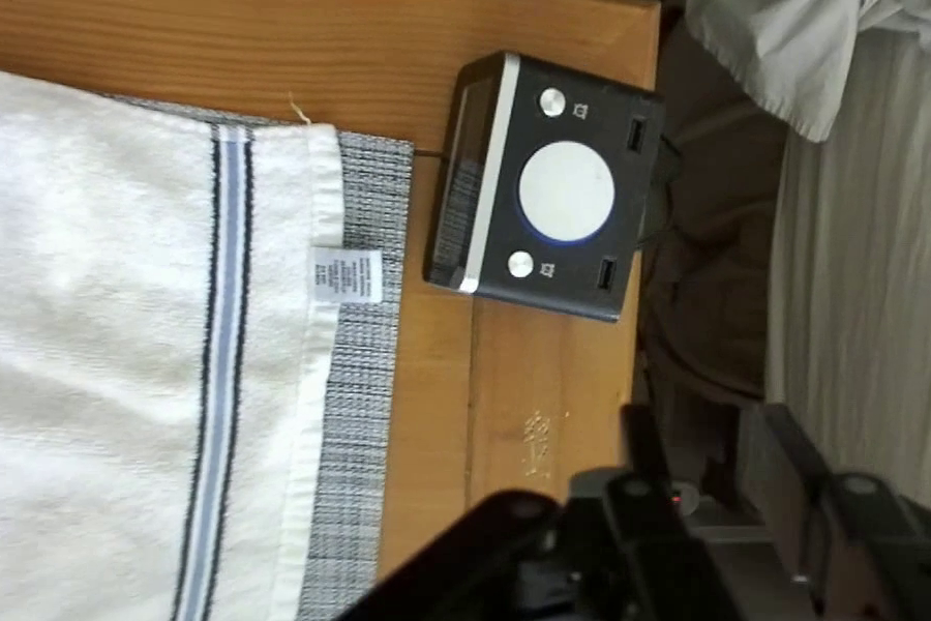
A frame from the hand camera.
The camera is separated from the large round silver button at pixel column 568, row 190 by 31 cm.
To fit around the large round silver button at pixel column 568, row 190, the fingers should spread 4 cm.
